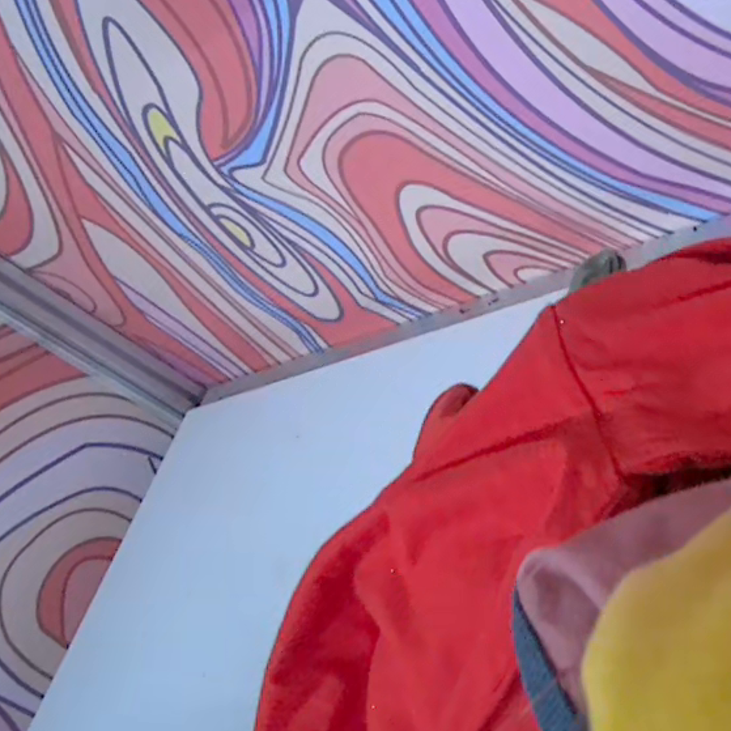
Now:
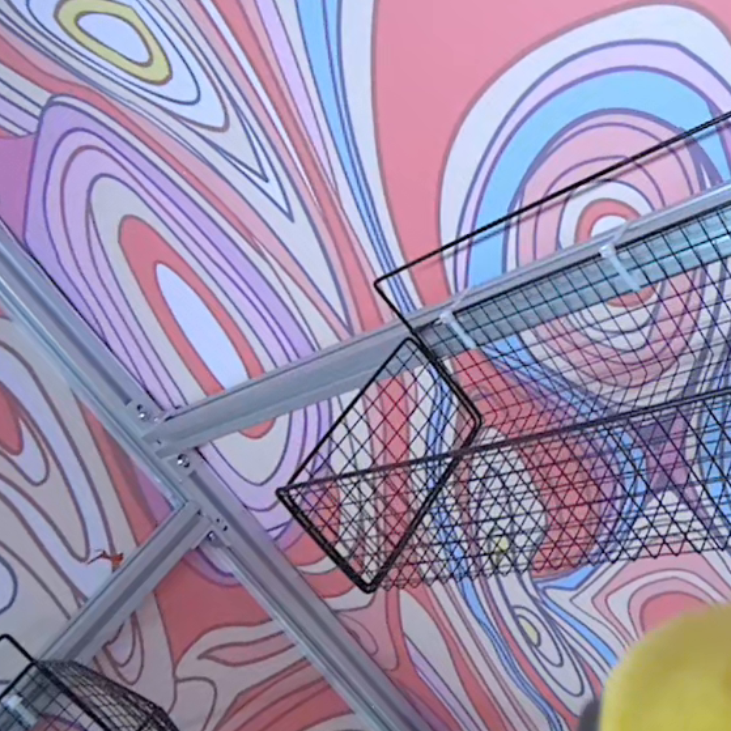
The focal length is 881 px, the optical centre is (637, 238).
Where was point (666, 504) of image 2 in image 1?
[316, 12]
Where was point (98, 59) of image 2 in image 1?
out of view
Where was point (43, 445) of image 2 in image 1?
out of view
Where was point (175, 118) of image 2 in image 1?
out of view
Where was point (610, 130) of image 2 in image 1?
out of view
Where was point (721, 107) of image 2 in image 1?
out of view
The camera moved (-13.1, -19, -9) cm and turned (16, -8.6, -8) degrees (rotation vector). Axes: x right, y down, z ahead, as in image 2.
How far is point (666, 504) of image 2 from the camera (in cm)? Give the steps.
Same point in image 1: (316, 12)
Lens distortion: small, but non-square pixels can throw off triangulation
Depth by eye ≈ 69.6 cm
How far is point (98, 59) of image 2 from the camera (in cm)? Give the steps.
Same point in image 1: out of view, so can't triangulate
Depth by eye ≈ 69.5 cm
